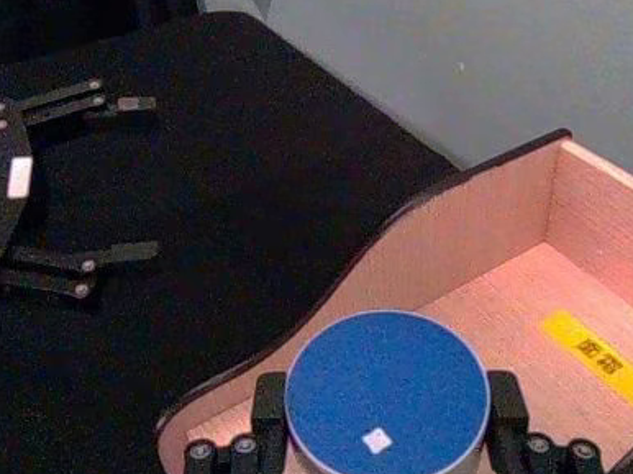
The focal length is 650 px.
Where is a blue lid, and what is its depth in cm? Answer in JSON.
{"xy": [387, 389], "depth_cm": 14.9}
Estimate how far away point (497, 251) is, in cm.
27.5
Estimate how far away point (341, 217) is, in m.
0.447
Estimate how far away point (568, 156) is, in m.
0.257
